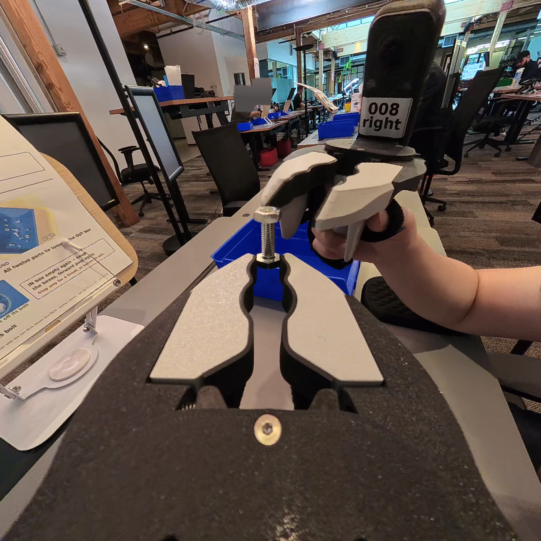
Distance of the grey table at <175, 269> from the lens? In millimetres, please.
653 millimetres
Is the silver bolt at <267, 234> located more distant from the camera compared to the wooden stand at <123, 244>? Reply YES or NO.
NO
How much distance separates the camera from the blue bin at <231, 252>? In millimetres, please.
549 millimetres
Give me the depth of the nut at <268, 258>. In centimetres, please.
13.2 centimetres
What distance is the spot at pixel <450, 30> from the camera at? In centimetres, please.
488.2 centimetres
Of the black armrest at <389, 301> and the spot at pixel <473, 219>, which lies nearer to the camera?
the black armrest at <389, 301>
